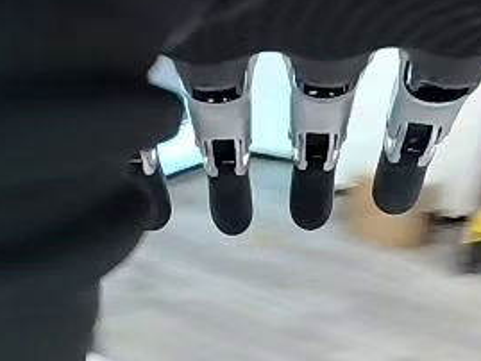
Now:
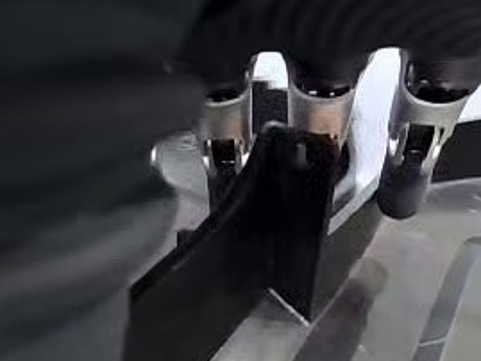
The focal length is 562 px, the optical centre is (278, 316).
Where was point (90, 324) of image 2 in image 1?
on the gripper
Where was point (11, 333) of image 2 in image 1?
on the gripper
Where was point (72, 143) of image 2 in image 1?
on the gripper
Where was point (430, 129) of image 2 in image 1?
on the gripper
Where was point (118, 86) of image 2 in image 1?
on the gripper
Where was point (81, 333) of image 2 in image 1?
on the gripper
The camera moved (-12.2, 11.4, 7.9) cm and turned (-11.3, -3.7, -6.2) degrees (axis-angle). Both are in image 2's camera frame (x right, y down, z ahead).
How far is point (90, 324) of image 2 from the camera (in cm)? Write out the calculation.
Same point in image 1: it moves with the camera, so can't triangulate
Depth ≈ 6.7 cm
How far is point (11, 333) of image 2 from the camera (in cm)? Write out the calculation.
Same point in image 1: it moves with the camera, so can't triangulate
Depth ≈ 6.0 cm
